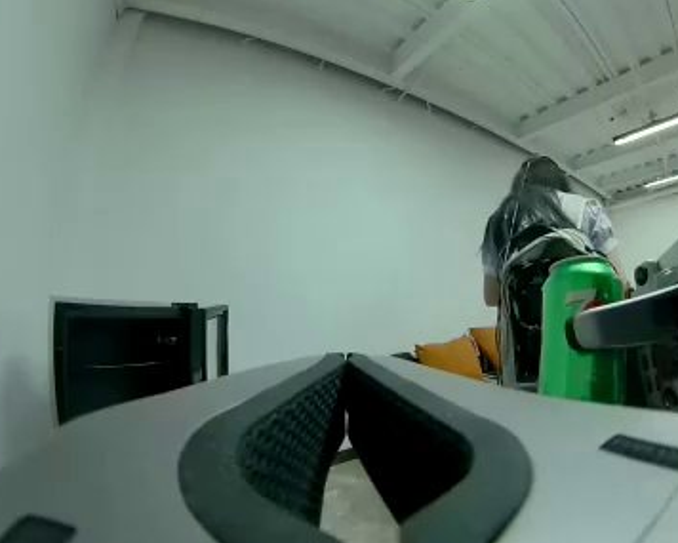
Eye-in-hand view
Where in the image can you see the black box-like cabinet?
<134, 357>
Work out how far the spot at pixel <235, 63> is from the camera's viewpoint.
1.52 metres
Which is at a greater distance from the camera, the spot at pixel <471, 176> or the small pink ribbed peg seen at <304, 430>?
Not in this picture
